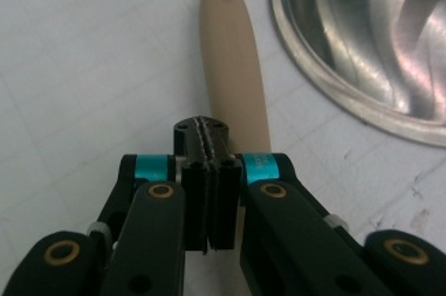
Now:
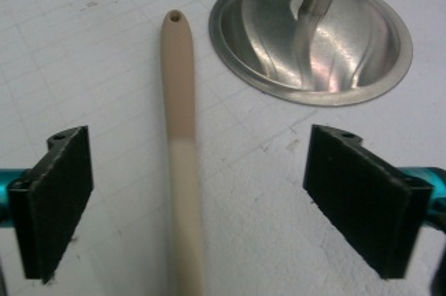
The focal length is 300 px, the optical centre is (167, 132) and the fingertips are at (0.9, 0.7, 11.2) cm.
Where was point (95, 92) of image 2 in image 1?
[99, 120]
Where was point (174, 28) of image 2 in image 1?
[224, 9]
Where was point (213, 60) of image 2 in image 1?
[281, 65]
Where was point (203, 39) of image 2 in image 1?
[262, 24]
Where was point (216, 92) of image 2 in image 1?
[291, 122]
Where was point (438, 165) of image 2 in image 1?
out of view
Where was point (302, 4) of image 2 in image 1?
out of view
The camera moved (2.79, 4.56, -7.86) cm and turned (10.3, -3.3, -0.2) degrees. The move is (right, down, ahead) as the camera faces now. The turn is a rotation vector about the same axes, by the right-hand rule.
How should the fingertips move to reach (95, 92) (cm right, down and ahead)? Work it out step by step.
In image 1: (99, 120)
Lens distortion: small
Without the rotation = (99, 120) rotated by (-10.3, 3.3, 0.2) degrees = (116, 174)
Disparity in y = 174 − 92 = 82 px
Pixels from centre = 174 − 132 = 42 px
Depth = (focal length × move down − pixels from centre × move ahead) / disparity = (300 × 4.56 − 42 × (-7.86)) / 82 = (1368 − (-330.12)) / 82 = 1698.12 / 82 = 20.7 cm
Right of the camera = (x − centre x) × depth / focal length = (95 − 167) × 20.7 / 300 = -5.0 cm
Down from the camera = (y − centre y) × depth / focal length = (92 − 132) × 20.7 / 300 = -2.8 cm
From the fingertips = (right, down, depth) − fingertips = (-5.0, -2.8, 20.7) − (0.9, 0.7, 11.2) = (-5.9, -3.5, 9.5) cm
Between the fingers? no
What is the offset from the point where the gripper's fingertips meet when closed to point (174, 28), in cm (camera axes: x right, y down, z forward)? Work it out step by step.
In image 1: (224, 9)
Lens distortion: small
Without the rotation = (224, 9) rotated by (-10.3, 3.3, 0.2) degrees = (239, 67)
Disparity in x = 239 − 174 = 65 px
Pixels from centre = 239 − 167 = 72 px
Depth = (focal length × move right − pixels from centre × move ahead) / disparity = (300 × 2.79 − 72 × (-7.86)) / 65 = (837 − (-565.92)) / 65 = 1402.92 / 65 = 21.6 cm
Right of the camera = (x − centre x) × depth / focal length = (174 − 167) × 21.6 / 300 = 0.5 cm
Down from the camera = (y − centre y) × depth / focal length = (28 − 132) × 21.6 / 300 = -7.5 cm
From the fingertips = (right, down, depth) − fingertips = (0.5, -7.5, 21.6) − (0.9, 0.7, 11.2) = (-0.4, -8.2, 10.4) cm
Between the fingers? no
